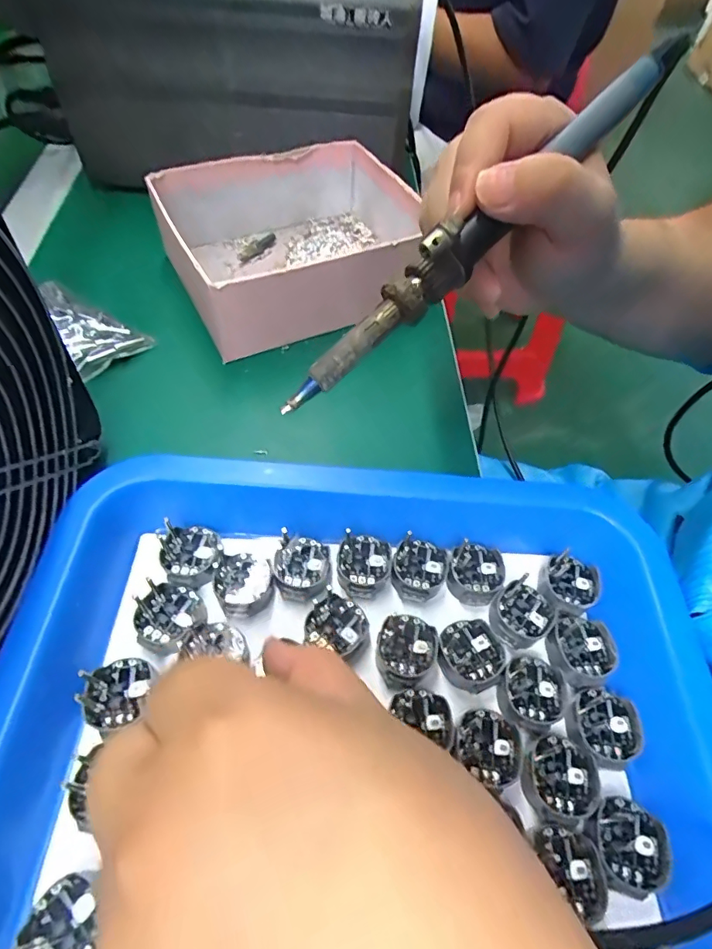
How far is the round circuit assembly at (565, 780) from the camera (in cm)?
19.1
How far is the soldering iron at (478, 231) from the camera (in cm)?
20.0
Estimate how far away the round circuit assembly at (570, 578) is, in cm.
23.8
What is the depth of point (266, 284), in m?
0.318
